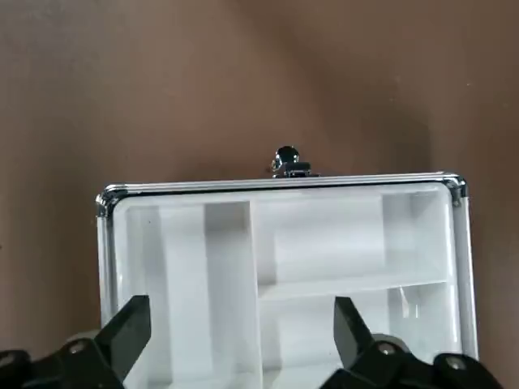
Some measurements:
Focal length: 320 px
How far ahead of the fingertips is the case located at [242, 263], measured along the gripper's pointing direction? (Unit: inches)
Counting only the direction the gripper points, the case located at [242, 263] is ahead of the jaw tips by 3.2 in.
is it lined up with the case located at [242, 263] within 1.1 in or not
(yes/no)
yes
